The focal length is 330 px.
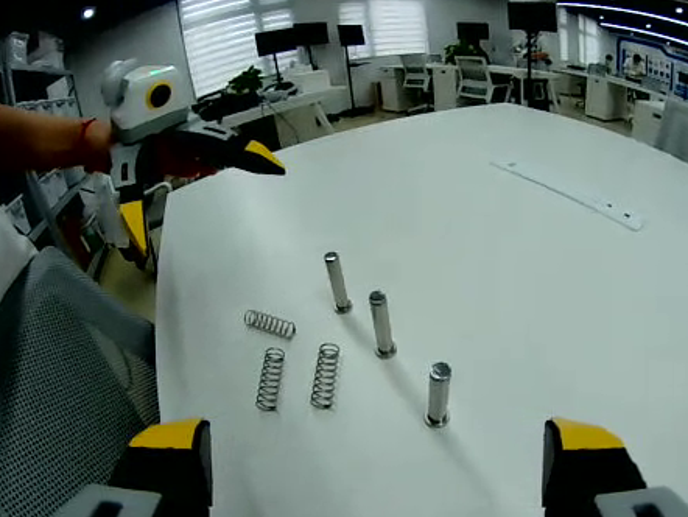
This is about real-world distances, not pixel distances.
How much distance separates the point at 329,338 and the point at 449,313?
0.10m

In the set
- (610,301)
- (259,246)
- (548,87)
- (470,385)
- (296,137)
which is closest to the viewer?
(470,385)

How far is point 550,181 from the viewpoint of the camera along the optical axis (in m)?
0.45

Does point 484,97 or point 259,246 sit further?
point 484,97

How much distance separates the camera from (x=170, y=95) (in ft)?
0.82

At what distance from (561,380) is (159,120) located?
41.1 cm

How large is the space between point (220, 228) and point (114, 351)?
0.879ft

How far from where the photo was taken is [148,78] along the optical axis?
0.22 meters

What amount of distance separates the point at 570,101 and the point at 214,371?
6862mm

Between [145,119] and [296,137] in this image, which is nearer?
[145,119]

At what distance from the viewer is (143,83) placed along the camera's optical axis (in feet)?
0.73

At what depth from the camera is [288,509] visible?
0.16 meters

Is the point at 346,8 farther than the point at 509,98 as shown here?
Yes

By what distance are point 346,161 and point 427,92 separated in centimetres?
397.9

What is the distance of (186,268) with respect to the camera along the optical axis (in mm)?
412

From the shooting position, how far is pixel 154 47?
10.459ft

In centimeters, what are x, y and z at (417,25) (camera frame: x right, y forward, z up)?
(112.0, 440.8, 394.9)

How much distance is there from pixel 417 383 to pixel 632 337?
0.649 feet

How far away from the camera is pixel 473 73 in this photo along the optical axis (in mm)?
3044

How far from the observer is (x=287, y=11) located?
369.1 centimetres

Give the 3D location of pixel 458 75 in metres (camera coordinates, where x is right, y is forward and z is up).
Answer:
(1.268, 3.217, 2.152)

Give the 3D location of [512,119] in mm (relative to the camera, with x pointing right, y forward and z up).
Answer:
(492, 821, 425)

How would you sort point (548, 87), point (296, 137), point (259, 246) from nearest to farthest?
1. point (259, 246)
2. point (296, 137)
3. point (548, 87)
